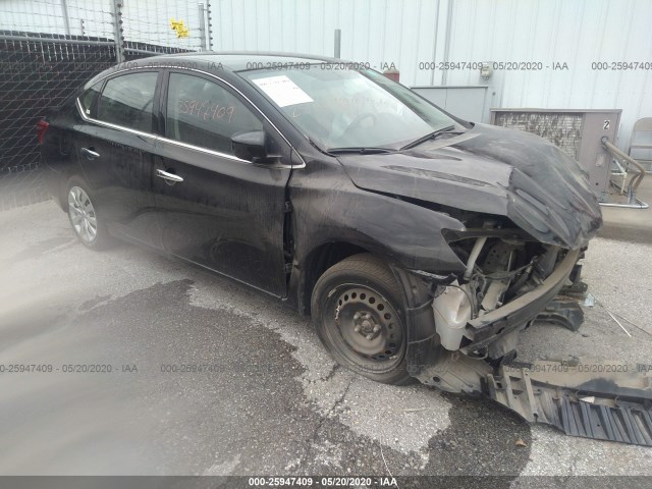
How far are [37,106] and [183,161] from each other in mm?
3940

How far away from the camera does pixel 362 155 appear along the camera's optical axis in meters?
2.76

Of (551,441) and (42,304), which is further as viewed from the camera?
(42,304)

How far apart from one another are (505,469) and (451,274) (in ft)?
3.02

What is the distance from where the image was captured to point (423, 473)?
2.21 metres

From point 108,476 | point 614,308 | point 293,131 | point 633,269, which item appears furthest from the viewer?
point 633,269

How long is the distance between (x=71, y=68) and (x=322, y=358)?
5408 millimetres

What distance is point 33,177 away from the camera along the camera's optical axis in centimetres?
615

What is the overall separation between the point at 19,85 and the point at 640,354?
22.2ft

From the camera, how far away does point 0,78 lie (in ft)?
18.4

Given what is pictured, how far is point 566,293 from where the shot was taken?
11.2 feet

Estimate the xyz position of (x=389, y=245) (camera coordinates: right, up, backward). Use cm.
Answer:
(31, 0, -240)

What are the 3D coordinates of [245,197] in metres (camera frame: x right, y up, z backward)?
(-0.50, 0.29, -2.98)

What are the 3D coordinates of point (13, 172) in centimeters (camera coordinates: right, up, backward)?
(-386, 89, -599)

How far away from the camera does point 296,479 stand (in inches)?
85.7

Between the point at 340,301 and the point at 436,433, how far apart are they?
86 cm

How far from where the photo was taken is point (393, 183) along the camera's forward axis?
2467 millimetres

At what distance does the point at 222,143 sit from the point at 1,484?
212 centimetres

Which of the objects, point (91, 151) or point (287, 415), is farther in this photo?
point (91, 151)

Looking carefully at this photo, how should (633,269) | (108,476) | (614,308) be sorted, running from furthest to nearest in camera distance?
(633,269)
(614,308)
(108,476)

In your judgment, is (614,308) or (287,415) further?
(614,308)

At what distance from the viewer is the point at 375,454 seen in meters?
2.31

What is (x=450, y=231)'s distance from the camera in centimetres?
231
